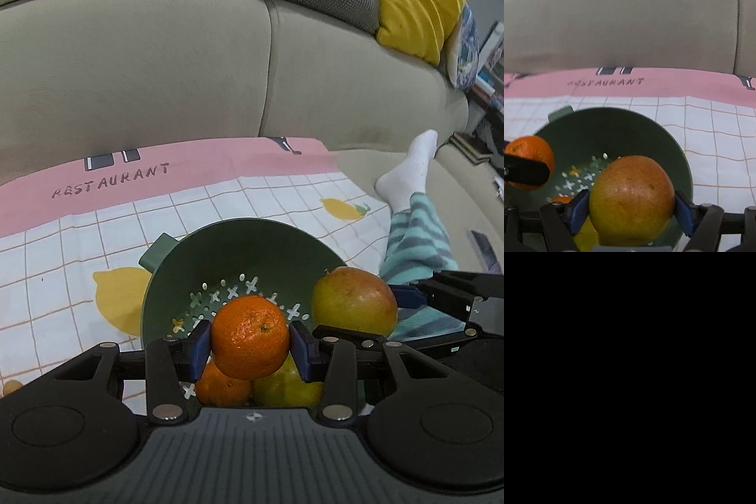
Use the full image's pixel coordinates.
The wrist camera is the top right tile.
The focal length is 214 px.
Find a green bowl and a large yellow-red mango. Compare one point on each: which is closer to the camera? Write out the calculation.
Green bowl: pixel (607, 129), depth ~ 26.3 cm
Large yellow-red mango: pixel (631, 197), depth ~ 11.3 cm
Compare the depths: 11.3 < 26.3
Closer: large yellow-red mango
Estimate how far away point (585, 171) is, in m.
0.290
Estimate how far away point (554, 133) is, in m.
0.247
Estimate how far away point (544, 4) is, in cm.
42.9
